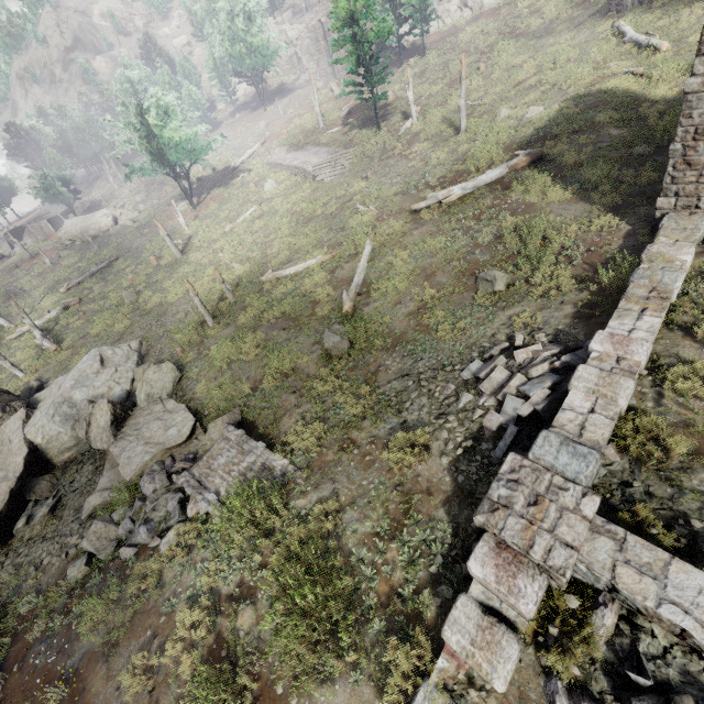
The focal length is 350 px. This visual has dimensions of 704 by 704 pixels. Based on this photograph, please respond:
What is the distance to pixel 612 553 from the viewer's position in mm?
4492

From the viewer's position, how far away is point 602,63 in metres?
19.2

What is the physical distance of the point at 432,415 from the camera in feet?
26.8

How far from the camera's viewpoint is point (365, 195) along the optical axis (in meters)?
20.9

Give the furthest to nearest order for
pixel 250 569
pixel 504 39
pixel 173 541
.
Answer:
pixel 504 39, pixel 173 541, pixel 250 569

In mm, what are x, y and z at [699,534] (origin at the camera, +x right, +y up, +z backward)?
(4729, -2481, -4797)

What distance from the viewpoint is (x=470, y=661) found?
4.51 metres

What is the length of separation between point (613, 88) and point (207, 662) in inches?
966

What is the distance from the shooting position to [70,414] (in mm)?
13711

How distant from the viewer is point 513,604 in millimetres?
4500

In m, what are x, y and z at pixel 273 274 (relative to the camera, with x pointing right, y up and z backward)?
(-3.78, 3.73, -16.92)

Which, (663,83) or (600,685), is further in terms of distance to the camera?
(663,83)

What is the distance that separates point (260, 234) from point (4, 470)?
17583 mm

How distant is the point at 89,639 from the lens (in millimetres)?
7445

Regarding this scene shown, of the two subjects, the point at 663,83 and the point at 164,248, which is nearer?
the point at 663,83

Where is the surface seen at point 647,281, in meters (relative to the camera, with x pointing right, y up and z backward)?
(6.42, 1.54, -7.66)

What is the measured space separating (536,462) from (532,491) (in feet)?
1.68

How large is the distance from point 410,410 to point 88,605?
8.72 m

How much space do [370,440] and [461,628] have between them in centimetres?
413

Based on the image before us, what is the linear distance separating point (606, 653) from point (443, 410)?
4590mm

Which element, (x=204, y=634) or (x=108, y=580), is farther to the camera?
(x=108, y=580)

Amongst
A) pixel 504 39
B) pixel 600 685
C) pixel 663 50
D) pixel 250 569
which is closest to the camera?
pixel 600 685

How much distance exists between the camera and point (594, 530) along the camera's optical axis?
4.72 metres
